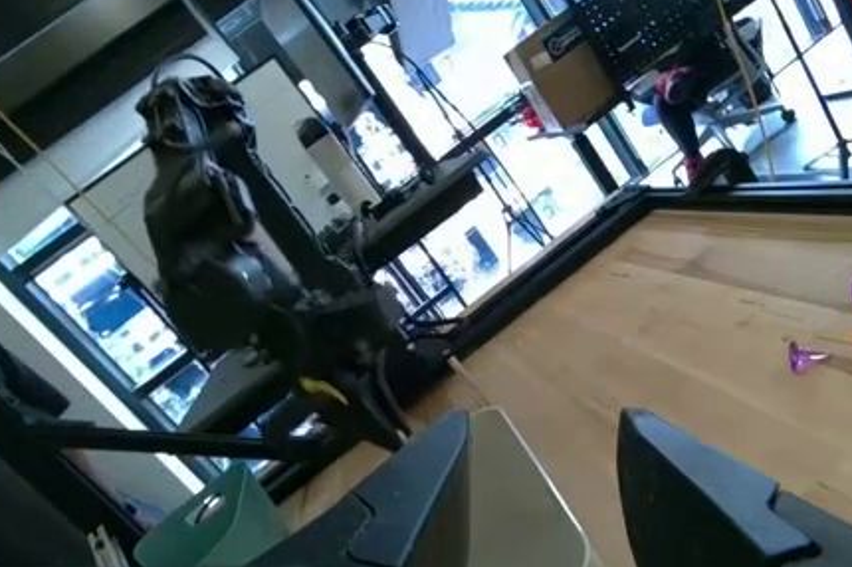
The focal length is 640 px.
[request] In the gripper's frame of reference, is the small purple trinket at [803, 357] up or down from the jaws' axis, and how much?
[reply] 9.9 centimeters down.
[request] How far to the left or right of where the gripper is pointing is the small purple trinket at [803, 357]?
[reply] 17.8 centimeters to the right.
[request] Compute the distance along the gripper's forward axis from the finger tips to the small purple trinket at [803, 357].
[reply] Roughly 26.2 centimeters.
